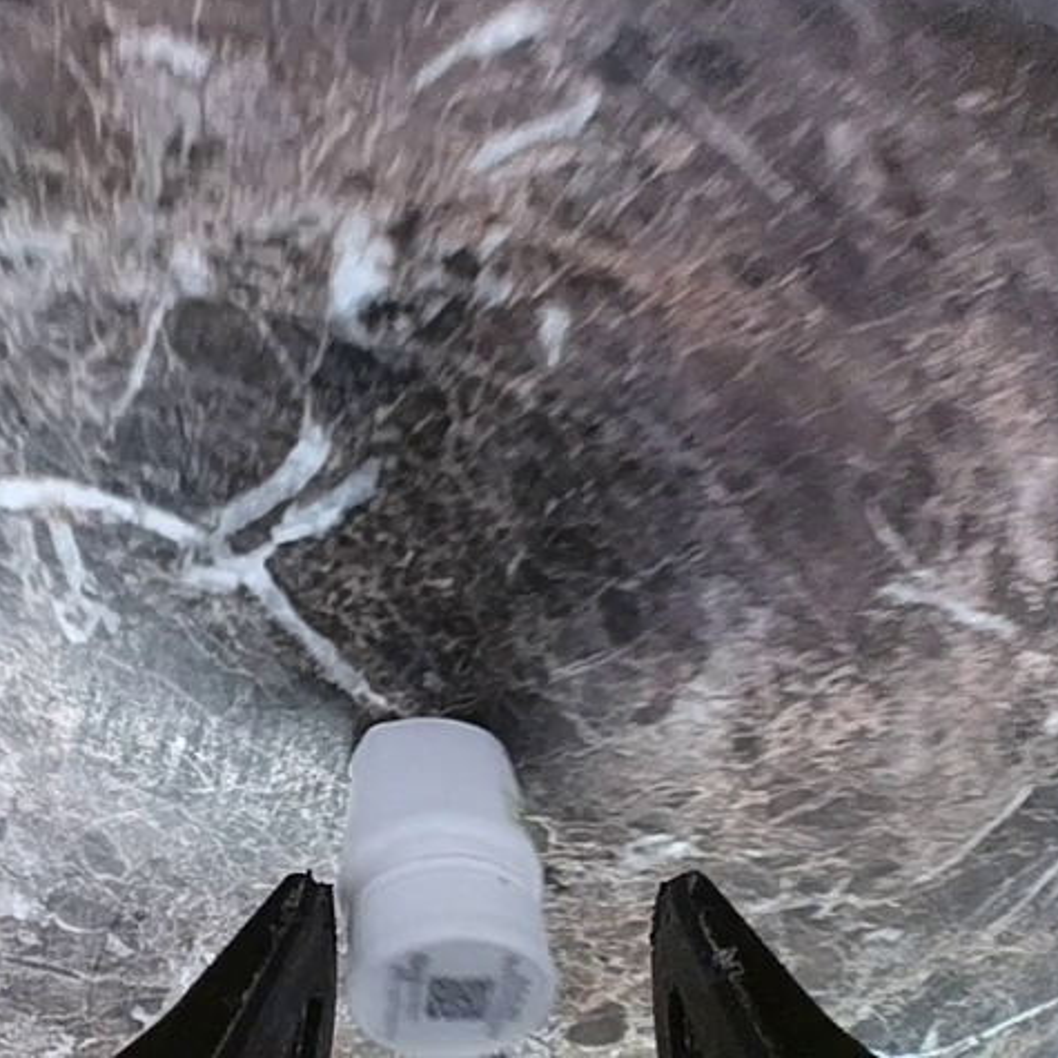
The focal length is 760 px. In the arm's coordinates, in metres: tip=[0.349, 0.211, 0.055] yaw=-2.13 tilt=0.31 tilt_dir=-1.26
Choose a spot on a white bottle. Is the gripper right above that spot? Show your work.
White bottle: at (451, 978)
Where the gripper would land: (494, 912)
Gap right in the picture ~ -0.008 m
Gap up in the picture ~ 0.003 m
Picture right, in the arm's axes = (cos(yaw), sin(yaw)) = (cos(-2.13), sin(-2.13)) = (-0.531, -0.848)
Picture up, in the arm's axes = (-sin(yaw), cos(yaw)) = (0.848, -0.531)
Move = gap right * picture right + gap up * picture up = -0.008 * (-0.531, -0.848) + 0.003 * (0.848, -0.531) = (0.007, 0.005) m
Goal = tip + move = (0.349, 0.211) + (0.007, 0.005) = (0.356, 0.216) m
Length of the move = sqrt(0.007**2 + 0.005**2) = 0.009 m
Lined up (within 0.02 m)? 0.009 < 0.02, so yes
